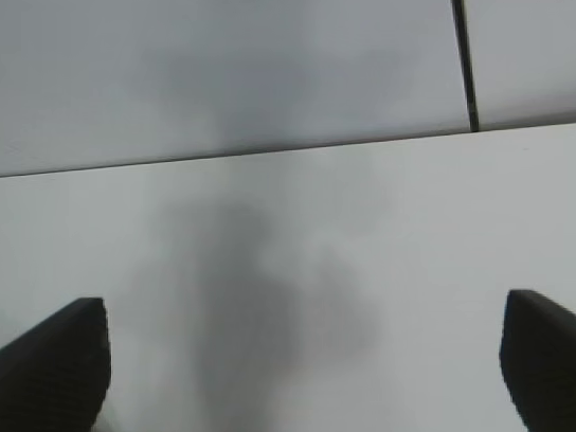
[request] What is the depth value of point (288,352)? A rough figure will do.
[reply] roughly 38 cm
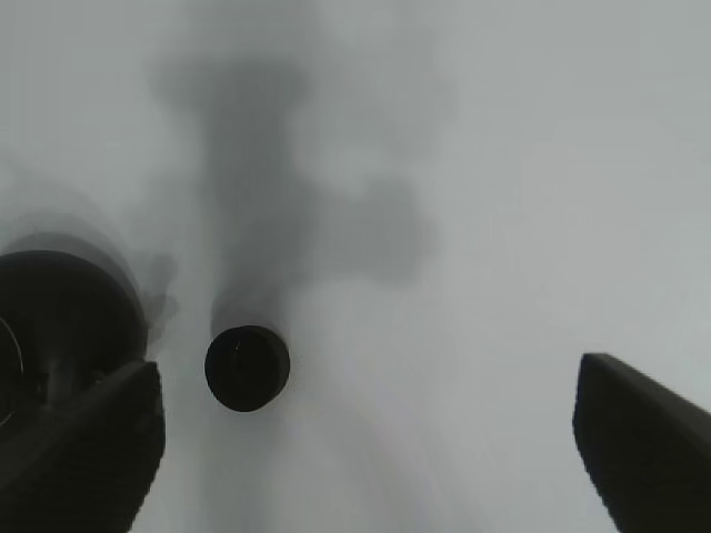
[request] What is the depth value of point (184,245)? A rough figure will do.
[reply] roughly 36 cm
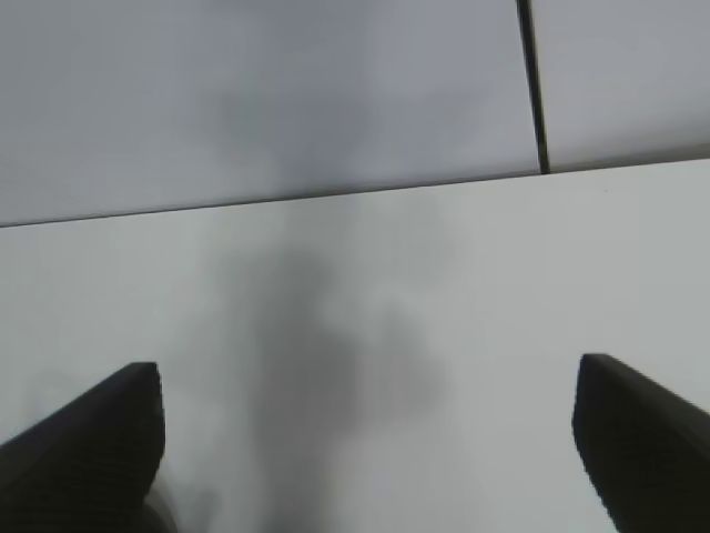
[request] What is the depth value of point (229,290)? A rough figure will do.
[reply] roughly 44 cm
